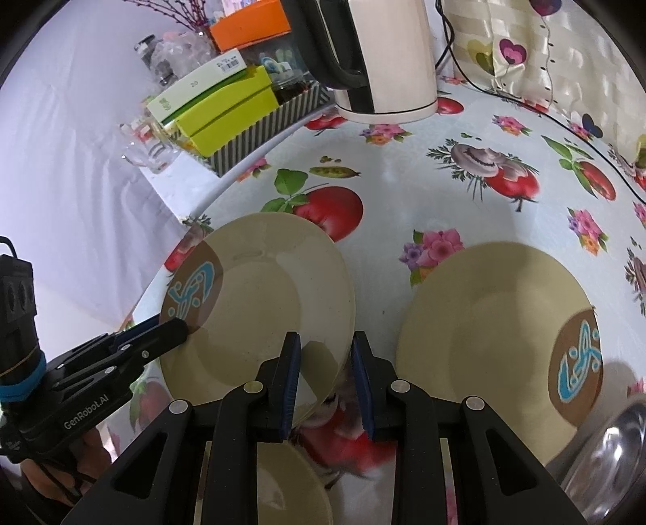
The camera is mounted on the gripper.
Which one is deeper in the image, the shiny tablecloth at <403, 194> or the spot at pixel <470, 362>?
The shiny tablecloth at <403, 194>
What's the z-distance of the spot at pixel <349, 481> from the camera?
11.2 cm
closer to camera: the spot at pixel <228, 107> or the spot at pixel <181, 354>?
The spot at pixel <181, 354>
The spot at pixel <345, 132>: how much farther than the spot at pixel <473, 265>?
13.1 cm
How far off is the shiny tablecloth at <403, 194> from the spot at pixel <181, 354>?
21.5 cm
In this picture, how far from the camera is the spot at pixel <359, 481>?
11.1 cm
